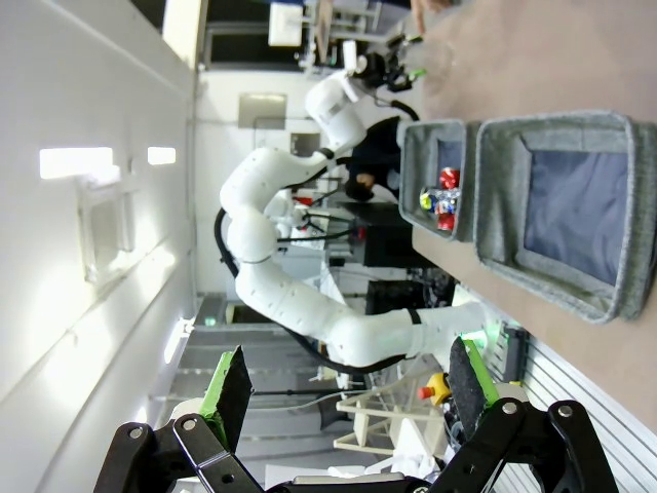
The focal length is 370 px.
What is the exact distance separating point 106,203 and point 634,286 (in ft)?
10.44

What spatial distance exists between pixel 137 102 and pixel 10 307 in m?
2.49

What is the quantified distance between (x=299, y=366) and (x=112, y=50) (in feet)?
12.72

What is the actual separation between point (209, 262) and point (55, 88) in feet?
14.21

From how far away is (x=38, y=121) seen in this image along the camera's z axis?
1.61 metres

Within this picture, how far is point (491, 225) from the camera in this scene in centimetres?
55.1

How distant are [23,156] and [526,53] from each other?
2213mm

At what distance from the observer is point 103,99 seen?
96.12 inches

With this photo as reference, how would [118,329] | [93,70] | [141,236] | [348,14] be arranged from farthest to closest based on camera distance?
[348,14] > [141,236] > [118,329] > [93,70]

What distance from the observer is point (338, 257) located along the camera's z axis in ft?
10.50

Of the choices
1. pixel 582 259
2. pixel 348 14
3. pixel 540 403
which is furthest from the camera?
pixel 348 14

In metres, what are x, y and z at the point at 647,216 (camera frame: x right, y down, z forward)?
(0.315, -0.038, 0.273)

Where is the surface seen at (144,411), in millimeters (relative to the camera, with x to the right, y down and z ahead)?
(-1775, 1520, 3172)

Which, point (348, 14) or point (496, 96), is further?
point (348, 14)

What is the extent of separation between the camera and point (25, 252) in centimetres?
157.2

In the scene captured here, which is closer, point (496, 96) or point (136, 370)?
point (496, 96)

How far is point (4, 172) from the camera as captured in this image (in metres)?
1.35

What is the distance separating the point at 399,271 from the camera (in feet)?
10.39

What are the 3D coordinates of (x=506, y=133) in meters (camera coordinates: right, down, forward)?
(0.273, -0.185, 0.509)

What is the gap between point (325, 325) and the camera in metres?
0.81

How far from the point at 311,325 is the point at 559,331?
0.50 m

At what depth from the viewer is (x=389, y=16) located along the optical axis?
3610 millimetres
